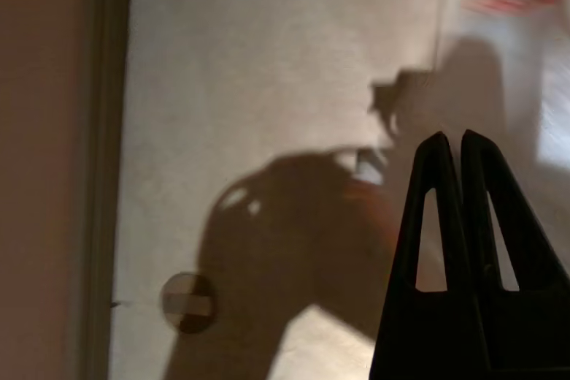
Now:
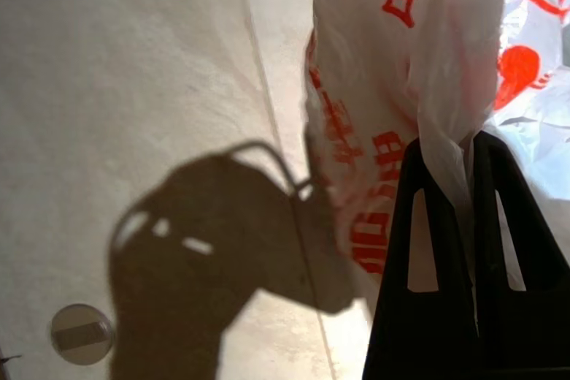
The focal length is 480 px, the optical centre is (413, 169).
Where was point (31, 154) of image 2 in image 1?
[201, 125]
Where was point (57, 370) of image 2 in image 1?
[155, 328]
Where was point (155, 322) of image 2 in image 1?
[258, 314]
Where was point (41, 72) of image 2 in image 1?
[235, 55]
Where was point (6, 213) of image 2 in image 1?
[162, 170]
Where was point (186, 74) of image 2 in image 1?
[362, 92]
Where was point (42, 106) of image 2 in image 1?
[225, 85]
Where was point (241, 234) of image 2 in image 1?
[366, 257]
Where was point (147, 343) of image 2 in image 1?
[244, 331]
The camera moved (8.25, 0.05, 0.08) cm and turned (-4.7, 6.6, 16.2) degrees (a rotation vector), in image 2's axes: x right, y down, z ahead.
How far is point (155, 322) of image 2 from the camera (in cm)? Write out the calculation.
Match in image 1: (258, 314)
Lens distortion: small
With the camera's turn undone = (258, 314) rotated by (4.7, -6.6, -16.2) degrees = (243, 323)
Shift in x = 243 - 155 = 88 px
Pixels from centre = 243 - 413 = -170 px
Depth = (focal length * move right - pixels from centre * move ahead) / shift = (480 * 8.25 - (-170) * 0.08) / 88 = (3960 - (-13.6)) / 88 = 3973.6 / 88 = 45.2 cm
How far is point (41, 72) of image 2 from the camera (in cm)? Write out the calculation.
Match in image 1: (235, 55)
Lens distortion: small
With the camera's turn undone = (235, 55) rotated by (4.7, -6.6, -16.2) degrees = (132, 72)
Shift in x = 132 - 41 = 91 px
Pixels from centre = 132 - 413 = -281 px
Depth = (focal length * move right - pixels from centre * move ahead) / shift = (480 * 8.25 - (-281) * 0.08) / 91 = (3960 - (-22.48)) / 91 = 3982.48 / 91 = 43.8 cm
